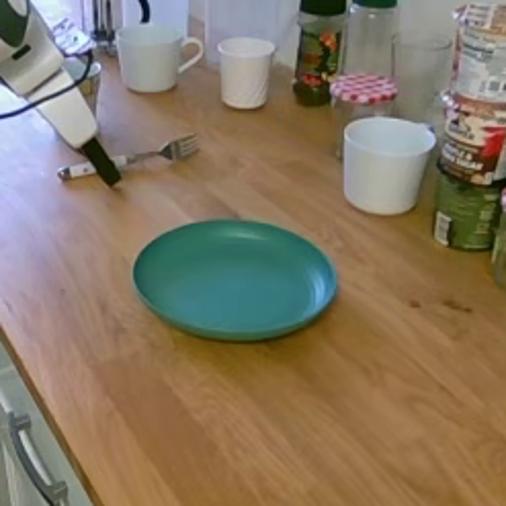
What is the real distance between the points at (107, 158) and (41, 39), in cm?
16.3
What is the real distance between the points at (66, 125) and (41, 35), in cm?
9.6
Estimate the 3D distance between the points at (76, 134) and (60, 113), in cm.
2.9
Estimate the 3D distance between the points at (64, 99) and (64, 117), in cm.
1.9
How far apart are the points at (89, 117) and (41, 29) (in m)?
0.102
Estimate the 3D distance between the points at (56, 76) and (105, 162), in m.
0.138
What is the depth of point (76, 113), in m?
0.828
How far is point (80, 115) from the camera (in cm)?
83.1
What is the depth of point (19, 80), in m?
0.800
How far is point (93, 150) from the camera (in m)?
0.905
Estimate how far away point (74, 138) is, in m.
0.839
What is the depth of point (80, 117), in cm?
83.1
